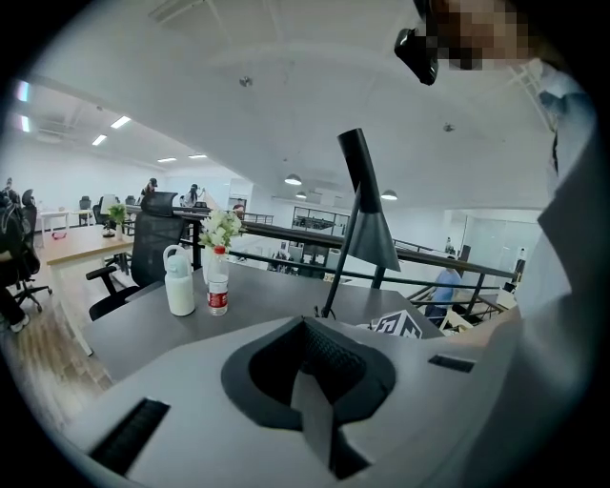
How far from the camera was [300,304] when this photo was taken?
0.563m

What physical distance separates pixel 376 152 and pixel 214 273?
4349 millimetres

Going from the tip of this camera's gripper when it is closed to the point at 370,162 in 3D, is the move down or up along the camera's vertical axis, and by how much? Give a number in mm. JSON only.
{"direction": "up", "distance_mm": 188}

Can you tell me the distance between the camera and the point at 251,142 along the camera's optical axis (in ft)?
10.119

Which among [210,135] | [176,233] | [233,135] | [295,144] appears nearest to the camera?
[176,233]

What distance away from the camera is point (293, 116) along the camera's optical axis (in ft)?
8.502

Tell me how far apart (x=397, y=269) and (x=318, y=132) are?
13.088 ft

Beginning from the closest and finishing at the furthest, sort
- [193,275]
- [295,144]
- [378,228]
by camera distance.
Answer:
[378,228] → [193,275] → [295,144]

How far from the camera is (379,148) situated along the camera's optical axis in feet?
9.748

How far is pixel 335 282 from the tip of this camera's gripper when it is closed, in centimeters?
15.1

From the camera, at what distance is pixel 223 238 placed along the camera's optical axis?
19.73 inches

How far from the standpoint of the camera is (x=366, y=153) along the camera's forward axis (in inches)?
7.67

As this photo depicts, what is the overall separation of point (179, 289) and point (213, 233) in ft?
0.740

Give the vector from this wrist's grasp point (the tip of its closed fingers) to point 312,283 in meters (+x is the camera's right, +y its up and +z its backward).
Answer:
(0.036, -0.160, -0.660)

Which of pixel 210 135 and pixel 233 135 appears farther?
pixel 233 135

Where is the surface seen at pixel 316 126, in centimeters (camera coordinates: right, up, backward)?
(30.5, 282.2, -283.3)

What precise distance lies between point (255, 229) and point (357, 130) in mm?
821

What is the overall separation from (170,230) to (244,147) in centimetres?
340.1

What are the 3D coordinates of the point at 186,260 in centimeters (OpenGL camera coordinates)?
(-34.2, -4.6, -34.8)

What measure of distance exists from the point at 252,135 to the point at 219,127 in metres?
1.013

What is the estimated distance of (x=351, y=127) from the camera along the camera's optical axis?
263.3cm

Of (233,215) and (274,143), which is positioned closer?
(233,215)

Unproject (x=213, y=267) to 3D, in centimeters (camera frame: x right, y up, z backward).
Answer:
(-26.3, -6.6, -37.3)

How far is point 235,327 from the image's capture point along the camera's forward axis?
375 mm

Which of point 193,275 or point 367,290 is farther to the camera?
point 367,290

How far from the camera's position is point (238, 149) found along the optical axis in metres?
2.955

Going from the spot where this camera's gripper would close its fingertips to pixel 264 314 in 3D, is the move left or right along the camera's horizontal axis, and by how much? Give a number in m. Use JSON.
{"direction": "left", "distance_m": 0.146}
